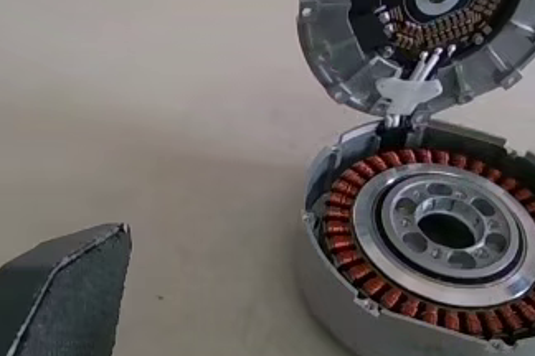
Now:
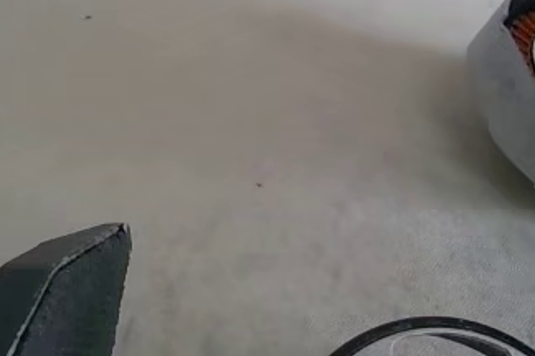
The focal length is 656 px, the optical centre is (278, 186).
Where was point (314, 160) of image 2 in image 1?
[219, 264]
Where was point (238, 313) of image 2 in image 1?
out of view
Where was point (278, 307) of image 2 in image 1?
out of view
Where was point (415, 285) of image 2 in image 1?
out of view
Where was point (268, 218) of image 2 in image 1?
[169, 337]
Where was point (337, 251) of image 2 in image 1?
out of view
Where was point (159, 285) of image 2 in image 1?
out of view
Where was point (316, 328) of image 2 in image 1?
out of view
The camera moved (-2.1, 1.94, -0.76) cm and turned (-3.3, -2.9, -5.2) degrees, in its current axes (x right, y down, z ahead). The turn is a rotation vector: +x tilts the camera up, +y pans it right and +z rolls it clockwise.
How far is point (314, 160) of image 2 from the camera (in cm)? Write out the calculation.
Match in image 1: (219, 264)
Lens distortion: small
With the camera's turn undone = (219, 264) rotated by (3.3, 2.9, 5.2) degrees = (247, 222)
Shift in x = 247 - 314 = -67 px
Pixels from centre = 247 - 278 = -31 px
Depth = (focal length * move right - pixels from centre * move ahead) / shift = (656 * (-2.1) - (-31) * (-0.76)) / (-67) = (-1377.6 - 23.56) / (-67) = -1401.16 / (-67) = 20.9 cm
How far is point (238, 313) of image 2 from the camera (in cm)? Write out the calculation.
Match in image 1: out of view, so can't triangulate
Depth by eye: about 16.8 cm
